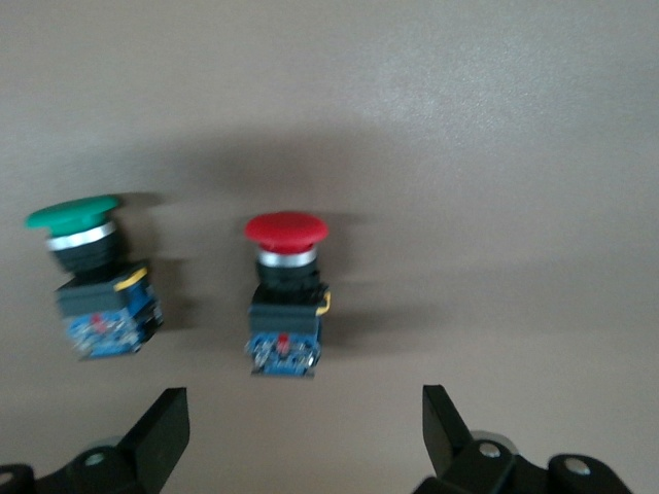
From the image, estimate how long the red button at [286, 232] really is. I need it in centimeters. -> Roughly 3.9 cm at its longest.
